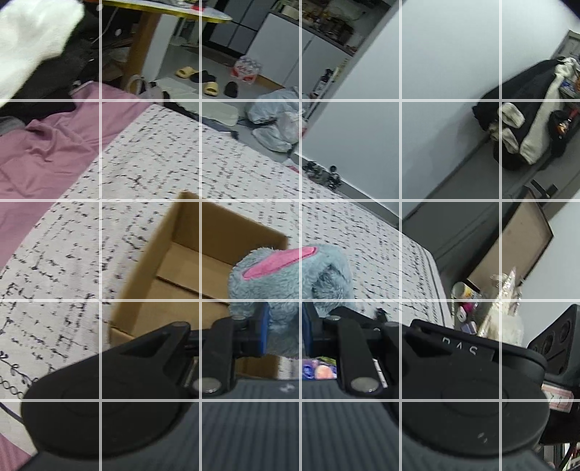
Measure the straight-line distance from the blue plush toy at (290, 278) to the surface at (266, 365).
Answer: Somewhere around 15.2 cm.
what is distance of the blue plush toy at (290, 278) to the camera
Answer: Roughly 13.8 cm.
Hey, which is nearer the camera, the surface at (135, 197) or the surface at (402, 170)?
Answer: Closer: the surface at (135, 197)
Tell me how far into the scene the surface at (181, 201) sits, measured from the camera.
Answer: Approximately 32.0 cm.
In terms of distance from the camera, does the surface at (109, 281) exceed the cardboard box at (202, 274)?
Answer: No.
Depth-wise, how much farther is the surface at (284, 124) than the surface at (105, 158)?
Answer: About 110.6 cm.
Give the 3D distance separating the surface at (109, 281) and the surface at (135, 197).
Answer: Looks like 15.8 cm.
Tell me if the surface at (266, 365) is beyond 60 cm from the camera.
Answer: No.
